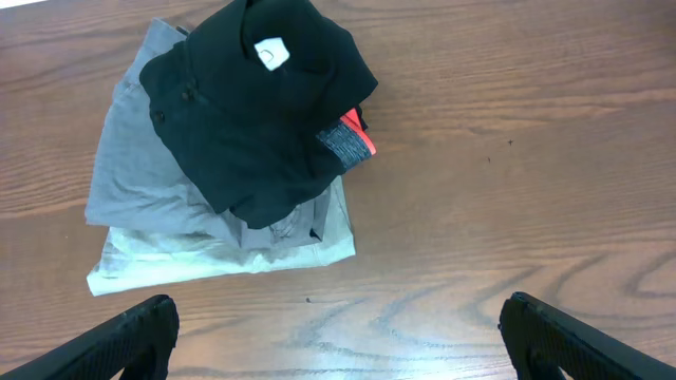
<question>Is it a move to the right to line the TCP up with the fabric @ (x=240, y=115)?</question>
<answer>No</answer>
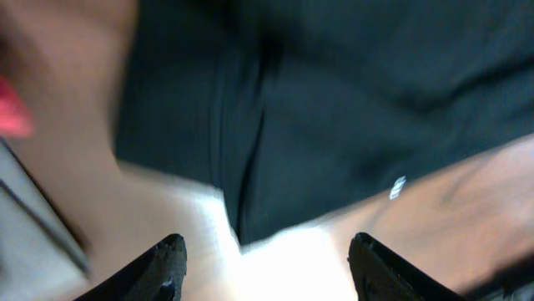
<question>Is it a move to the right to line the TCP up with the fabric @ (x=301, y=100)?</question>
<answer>Yes</answer>
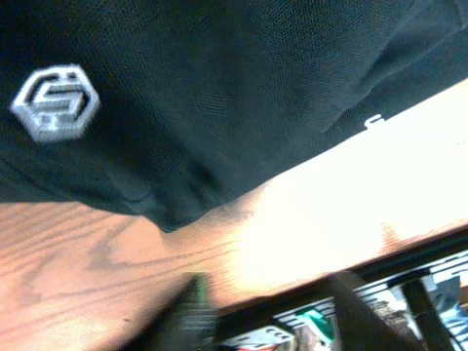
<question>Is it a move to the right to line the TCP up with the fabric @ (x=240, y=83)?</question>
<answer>No</answer>
